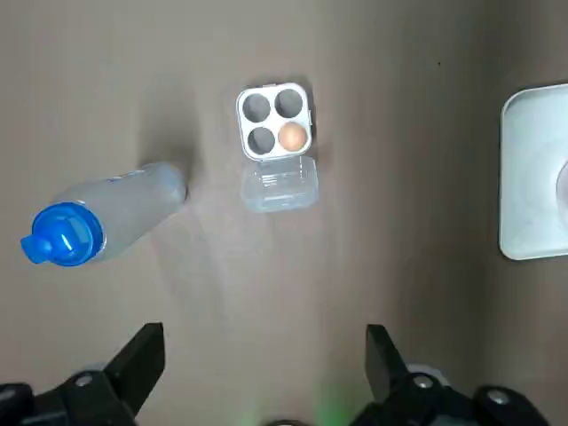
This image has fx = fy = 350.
With 170mm more along my pointing direction, would I still be short of the egg box near (276, 121)?
yes

What up/down adjustment of the end effector, in its own frame, centers it on the egg box near (276, 121), in mm?
146 up

